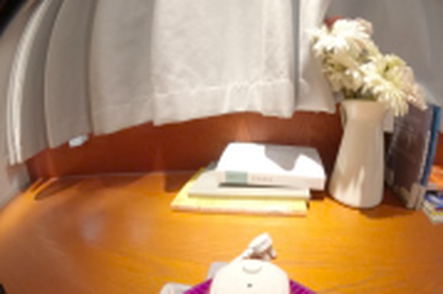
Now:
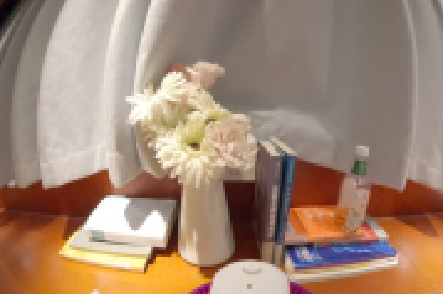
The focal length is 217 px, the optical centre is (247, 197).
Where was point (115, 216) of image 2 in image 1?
[255, 157]
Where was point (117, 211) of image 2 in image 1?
[256, 153]
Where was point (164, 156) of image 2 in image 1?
[373, 82]
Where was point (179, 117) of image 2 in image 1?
[365, 56]
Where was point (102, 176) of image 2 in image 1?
[225, 122]
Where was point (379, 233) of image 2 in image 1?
out of view
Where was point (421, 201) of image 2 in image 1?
out of view
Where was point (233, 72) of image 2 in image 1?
hidden
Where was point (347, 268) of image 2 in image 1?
out of view
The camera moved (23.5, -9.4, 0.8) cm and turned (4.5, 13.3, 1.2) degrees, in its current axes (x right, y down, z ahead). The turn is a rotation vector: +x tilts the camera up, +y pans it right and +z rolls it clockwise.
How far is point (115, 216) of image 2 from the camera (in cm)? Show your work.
Same point in image 1: (255, 157)
Lens distortion: too large to triangulate
Depth by eye: about 46.3 cm
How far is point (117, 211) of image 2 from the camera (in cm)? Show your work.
Same point in image 1: (256, 153)
Lens distortion: too large to triangulate
Depth by eye: about 48.2 cm
